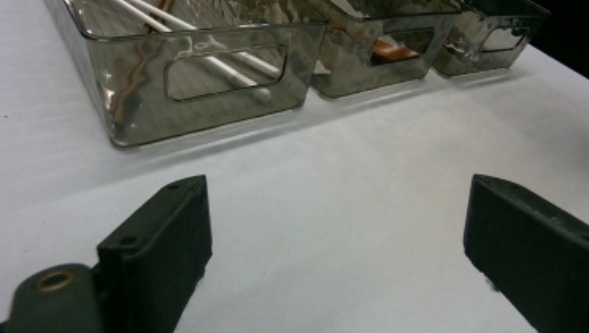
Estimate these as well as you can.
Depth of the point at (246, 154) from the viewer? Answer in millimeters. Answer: 244 millimeters.
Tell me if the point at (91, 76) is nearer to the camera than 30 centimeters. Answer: Yes.
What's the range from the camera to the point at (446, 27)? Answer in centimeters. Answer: 33 centimeters.
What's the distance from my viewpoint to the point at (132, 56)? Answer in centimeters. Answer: 18 centimeters.
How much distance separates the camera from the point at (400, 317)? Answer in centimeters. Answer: 18 centimeters.
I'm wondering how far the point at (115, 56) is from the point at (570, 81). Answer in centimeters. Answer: 58 centimeters.
